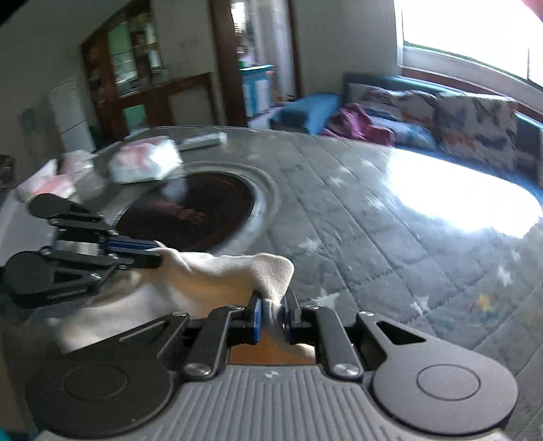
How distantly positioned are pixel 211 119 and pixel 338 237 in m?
2.50

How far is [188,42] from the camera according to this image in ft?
6.20

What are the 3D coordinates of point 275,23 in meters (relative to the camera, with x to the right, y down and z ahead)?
(0.075, -3.308, 2.915)

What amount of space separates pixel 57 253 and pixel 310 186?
1.062ft

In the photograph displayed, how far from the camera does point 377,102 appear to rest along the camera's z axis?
139.1 centimetres

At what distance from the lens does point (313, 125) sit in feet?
4.00

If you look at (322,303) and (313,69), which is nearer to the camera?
(322,303)

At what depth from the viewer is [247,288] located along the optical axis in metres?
0.16

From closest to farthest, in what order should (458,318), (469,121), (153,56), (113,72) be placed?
(458,318) < (469,121) < (153,56) < (113,72)

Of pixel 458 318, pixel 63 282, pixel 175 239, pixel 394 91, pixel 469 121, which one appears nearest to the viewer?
pixel 63 282

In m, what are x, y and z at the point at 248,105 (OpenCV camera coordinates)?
(-0.265, -1.605, 2.845)

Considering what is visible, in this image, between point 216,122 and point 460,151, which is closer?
point 460,151

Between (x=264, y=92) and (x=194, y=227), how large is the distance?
3.38 meters

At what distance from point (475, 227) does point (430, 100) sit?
151.0 cm

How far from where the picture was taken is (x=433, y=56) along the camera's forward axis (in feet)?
4.91

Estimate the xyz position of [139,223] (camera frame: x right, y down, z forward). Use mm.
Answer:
(-196, -16, 343)

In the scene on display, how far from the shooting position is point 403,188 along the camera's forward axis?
337mm

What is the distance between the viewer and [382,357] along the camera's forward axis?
60 millimetres

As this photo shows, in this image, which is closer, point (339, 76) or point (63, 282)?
point (63, 282)

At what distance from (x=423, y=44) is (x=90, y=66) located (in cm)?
467.8

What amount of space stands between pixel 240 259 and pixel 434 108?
5.716 ft

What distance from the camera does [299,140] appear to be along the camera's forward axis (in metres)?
0.51

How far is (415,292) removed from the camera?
0.667 feet
